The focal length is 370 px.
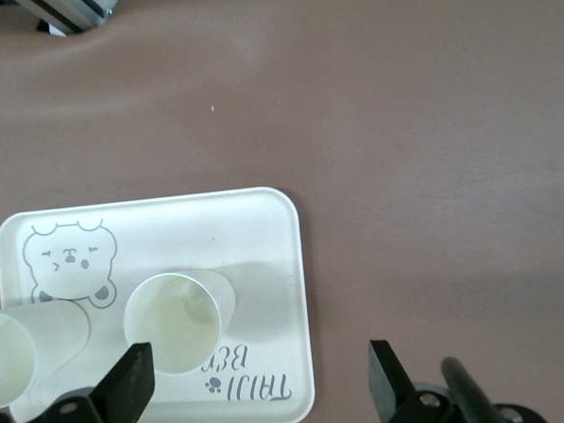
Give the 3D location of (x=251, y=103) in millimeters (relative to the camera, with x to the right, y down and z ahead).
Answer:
(-29, -104, 353)

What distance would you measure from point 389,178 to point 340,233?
68 mm

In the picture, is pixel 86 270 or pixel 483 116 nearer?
pixel 483 116

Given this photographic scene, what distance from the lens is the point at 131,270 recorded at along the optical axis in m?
0.365

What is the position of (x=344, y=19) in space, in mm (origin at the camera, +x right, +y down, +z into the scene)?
(59, -181, 343)

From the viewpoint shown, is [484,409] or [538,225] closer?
[484,409]

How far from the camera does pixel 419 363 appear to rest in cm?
33.0

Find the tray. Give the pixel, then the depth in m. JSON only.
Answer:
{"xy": [264, 241], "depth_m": 0.347}

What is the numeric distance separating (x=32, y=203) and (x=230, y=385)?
277mm

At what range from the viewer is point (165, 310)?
0.326 meters

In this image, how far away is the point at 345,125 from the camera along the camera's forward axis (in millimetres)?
341

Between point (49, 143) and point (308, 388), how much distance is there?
0.359 metres

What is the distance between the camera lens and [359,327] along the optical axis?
1.106 feet

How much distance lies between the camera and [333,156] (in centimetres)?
34.2

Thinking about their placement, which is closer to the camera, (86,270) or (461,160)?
(461,160)

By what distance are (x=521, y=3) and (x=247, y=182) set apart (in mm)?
295

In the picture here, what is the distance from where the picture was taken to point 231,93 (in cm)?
35.6

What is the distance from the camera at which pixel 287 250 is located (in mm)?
344
